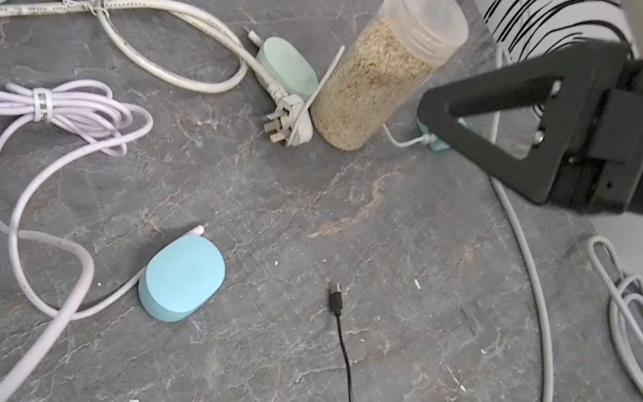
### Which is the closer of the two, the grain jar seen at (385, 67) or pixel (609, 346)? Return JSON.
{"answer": "grain jar seen at (385, 67)"}

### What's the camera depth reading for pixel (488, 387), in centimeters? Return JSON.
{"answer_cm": 45.4}

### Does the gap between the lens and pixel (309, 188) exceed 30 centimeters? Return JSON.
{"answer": true}

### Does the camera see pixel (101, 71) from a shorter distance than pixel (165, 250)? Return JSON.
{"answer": false}

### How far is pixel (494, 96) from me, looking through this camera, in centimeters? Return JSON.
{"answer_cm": 30.9}

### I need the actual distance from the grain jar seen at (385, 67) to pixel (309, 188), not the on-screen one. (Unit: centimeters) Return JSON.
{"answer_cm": 10.3}

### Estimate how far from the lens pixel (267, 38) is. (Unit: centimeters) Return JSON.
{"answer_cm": 46.9}

